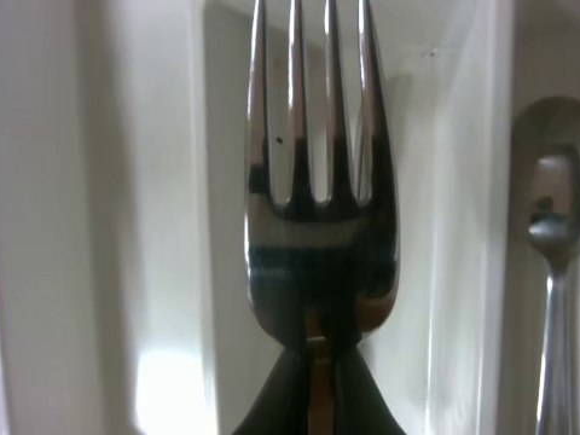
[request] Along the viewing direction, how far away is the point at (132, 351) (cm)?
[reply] ~22.0cm
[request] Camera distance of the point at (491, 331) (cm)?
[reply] ~13.6cm
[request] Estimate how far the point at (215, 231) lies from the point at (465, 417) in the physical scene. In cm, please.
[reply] ~14.0cm
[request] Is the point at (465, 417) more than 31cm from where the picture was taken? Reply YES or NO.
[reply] NO
